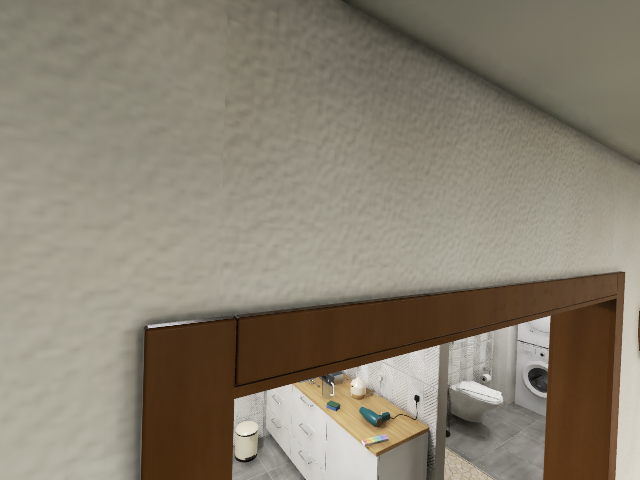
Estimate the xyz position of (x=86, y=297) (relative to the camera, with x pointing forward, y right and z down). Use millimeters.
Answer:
(230, -171, 42)

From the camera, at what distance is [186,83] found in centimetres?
26.3

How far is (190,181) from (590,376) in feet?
3.917

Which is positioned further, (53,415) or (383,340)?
(383,340)

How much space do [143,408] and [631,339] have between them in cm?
140.2

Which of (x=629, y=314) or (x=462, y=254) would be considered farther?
(x=629, y=314)

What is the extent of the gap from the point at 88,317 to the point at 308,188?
0.217m

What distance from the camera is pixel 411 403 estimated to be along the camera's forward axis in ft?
7.873

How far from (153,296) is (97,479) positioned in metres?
0.140

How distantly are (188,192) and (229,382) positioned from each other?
0.168m

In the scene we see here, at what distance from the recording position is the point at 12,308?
208 millimetres

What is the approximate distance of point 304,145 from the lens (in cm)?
32.7

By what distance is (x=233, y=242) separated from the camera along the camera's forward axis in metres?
0.289

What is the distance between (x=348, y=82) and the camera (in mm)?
356

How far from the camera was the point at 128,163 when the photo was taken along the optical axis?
24.2 centimetres

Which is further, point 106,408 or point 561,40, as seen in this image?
point 561,40

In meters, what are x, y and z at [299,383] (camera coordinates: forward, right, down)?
(2.846, -0.185, 1.298)

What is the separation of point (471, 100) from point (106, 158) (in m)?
0.494

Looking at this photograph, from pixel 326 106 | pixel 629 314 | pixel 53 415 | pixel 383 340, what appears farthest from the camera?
pixel 629 314

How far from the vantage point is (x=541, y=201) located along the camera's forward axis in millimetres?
633

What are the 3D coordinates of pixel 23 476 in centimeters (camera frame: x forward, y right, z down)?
(21.4, -20.2, 16.1)

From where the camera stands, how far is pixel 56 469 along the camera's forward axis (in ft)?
0.733

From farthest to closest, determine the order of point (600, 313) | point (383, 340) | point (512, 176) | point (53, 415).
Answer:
1. point (600, 313)
2. point (512, 176)
3. point (383, 340)
4. point (53, 415)
